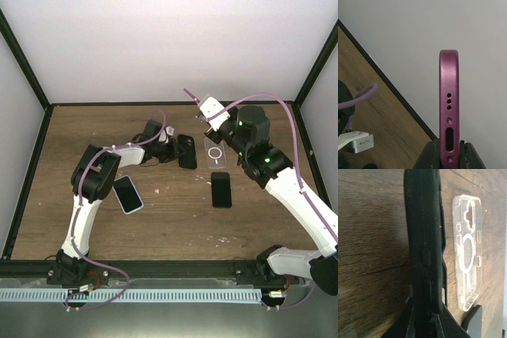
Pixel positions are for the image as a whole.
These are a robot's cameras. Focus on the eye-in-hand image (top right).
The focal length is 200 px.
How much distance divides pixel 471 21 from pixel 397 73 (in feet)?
0.995

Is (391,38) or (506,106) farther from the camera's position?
(391,38)

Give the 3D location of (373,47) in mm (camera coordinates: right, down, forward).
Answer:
(-167, -127, 724)

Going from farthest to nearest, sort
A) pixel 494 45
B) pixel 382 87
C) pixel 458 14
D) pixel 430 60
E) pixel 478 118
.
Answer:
1. pixel 382 87
2. pixel 430 60
3. pixel 478 118
4. pixel 458 14
5. pixel 494 45

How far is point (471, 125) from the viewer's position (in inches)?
22.20

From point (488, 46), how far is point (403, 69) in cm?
28.9

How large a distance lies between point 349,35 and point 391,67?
20.6 centimetres

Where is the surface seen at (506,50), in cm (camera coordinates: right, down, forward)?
(19.8, -8.0, 45.5)

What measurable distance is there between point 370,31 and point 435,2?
27.5 centimetres

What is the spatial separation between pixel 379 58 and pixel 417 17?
0.211 meters

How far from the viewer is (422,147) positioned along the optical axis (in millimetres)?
572

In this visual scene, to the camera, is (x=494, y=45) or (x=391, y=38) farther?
(x=391, y=38)

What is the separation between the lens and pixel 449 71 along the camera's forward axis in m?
0.080

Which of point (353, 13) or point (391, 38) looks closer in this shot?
point (391, 38)

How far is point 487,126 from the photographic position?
1.757ft

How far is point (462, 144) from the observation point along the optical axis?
0.084 metres

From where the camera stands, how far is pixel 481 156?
569 millimetres

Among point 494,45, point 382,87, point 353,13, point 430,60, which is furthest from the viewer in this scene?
point 353,13

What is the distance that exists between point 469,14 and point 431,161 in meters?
0.476

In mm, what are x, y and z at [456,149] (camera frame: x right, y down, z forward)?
(13, 25, 78)

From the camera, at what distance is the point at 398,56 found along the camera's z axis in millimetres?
664

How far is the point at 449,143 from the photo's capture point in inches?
3.17
